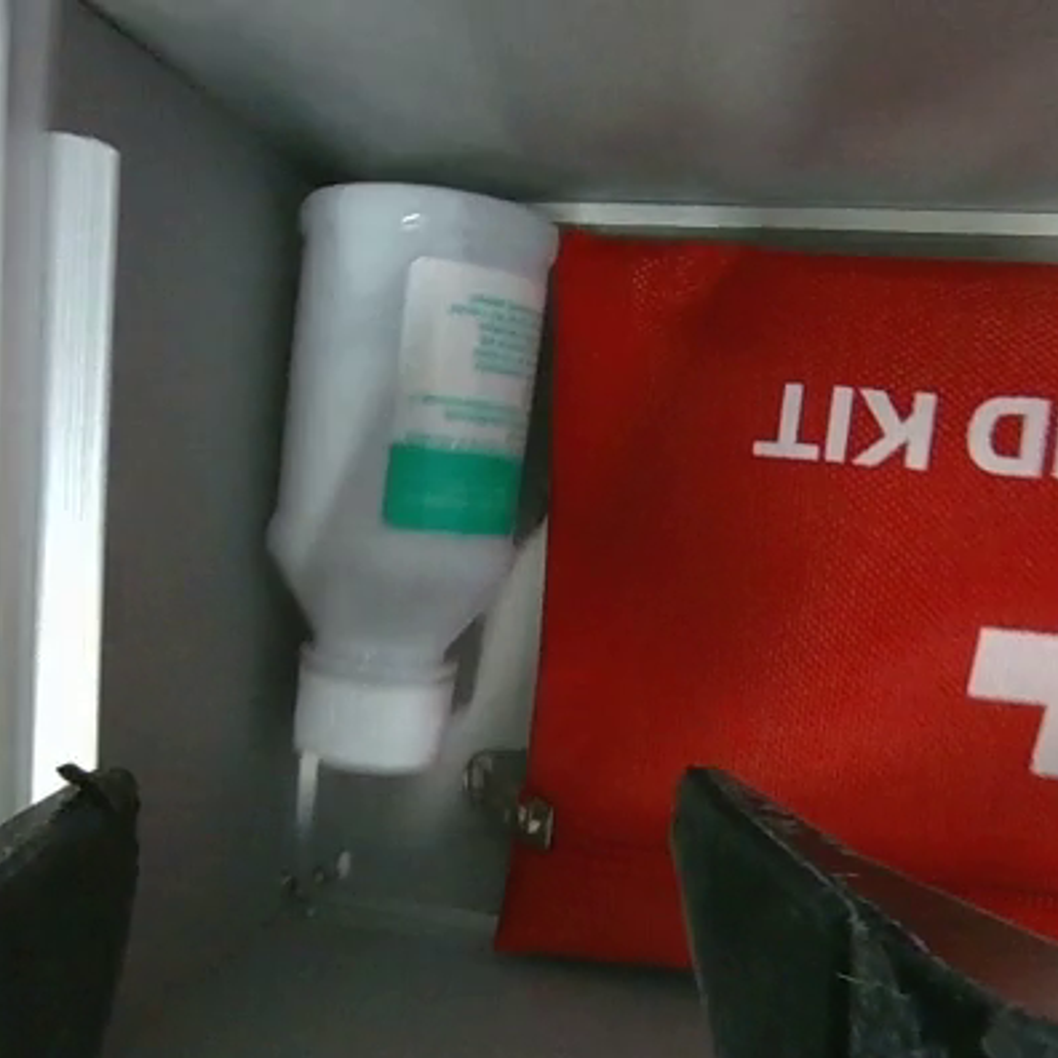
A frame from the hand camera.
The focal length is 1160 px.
Q1. What's the grasp width for the white bottle at <426, 260>? Measure in millimeters. No need to be exact. Format: JSON
A1. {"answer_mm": 40}

Q2. Give the true size of the white bottle at <426, 260> along its longest axis. Measure in millimeters. No need to be exact. Format: JSON
A2. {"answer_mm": 100}

